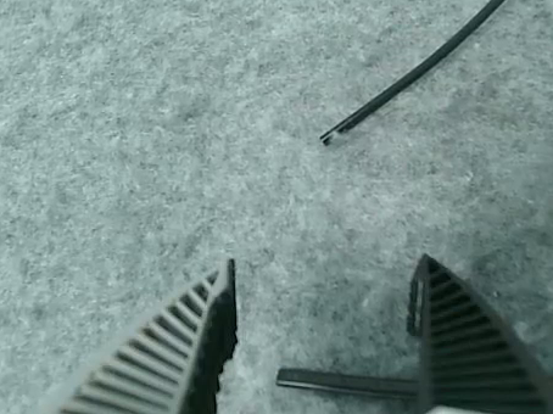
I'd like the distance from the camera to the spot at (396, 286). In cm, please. Somewhere near 17 cm.
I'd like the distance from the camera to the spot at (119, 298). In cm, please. Somewhere near 19 cm.
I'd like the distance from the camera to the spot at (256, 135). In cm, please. Somewhere near 20 cm.
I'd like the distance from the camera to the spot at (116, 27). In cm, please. Somewhere near 23 cm.
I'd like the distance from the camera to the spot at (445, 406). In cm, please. Somewhere near 9 cm.
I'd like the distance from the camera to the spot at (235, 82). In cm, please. Somewhere near 21 cm.
